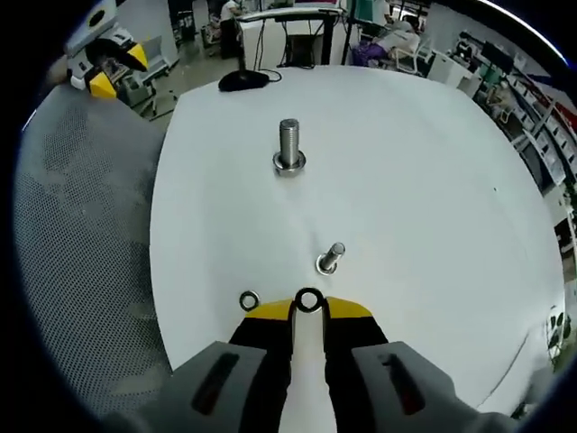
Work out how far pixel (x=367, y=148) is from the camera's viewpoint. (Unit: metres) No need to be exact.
Approximately 0.25 metres.
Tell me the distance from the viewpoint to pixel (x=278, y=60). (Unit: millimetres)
It's about 1481 millimetres away.
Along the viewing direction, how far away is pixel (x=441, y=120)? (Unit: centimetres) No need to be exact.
It's 32 centimetres away.
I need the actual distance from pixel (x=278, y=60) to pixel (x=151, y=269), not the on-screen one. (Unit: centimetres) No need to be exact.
They're about 212 centimetres apart.
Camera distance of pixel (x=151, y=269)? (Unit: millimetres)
About 161 millimetres.
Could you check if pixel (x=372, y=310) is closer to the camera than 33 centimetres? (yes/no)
Yes.
